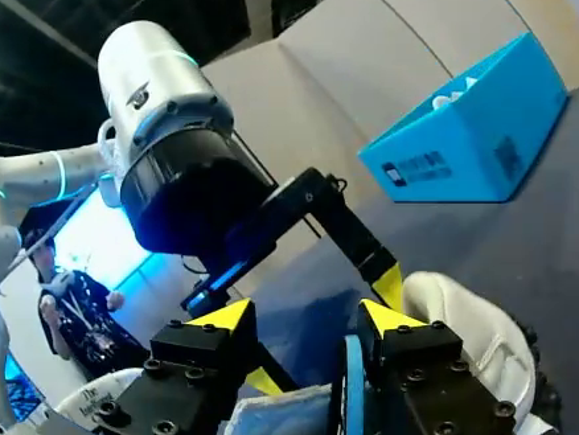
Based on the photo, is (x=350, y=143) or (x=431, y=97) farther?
(x=350, y=143)

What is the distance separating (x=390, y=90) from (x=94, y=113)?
4.54 metres

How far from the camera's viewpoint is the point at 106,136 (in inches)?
10.71

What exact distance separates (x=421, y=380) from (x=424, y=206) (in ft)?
1.48

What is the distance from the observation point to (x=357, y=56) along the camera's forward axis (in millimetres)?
1656

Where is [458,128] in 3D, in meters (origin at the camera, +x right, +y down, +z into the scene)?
(0.194, -0.101, 0.267)

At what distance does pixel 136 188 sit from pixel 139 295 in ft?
6.66

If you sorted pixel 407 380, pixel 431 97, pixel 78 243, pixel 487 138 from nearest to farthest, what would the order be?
pixel 407 380, pixel 487 138, pixel 431 97, pixel 78 243

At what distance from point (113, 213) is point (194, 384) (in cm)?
208.5

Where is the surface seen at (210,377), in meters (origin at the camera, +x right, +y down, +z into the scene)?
(-0.024, 0.048, 0.071)

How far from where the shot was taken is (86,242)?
167.9 centimetres

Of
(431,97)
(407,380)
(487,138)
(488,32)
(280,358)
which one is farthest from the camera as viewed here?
(488,32)

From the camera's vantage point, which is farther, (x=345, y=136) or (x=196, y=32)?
(x=196, y=32)

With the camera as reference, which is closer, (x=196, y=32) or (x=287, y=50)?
(x=287, y=50)

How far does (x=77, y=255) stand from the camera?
1.66 metres

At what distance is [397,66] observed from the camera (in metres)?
1.61

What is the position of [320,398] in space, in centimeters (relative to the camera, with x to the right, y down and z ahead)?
(1.4, 9.3, 12.0)

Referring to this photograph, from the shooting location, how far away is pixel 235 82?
1590 mm

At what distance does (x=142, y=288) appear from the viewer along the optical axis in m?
1.77

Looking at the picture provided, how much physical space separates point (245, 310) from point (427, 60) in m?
2.06

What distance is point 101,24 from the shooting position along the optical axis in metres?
2.69

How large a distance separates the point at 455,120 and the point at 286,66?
176.8 centimetres

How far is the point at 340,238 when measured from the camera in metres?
0.16
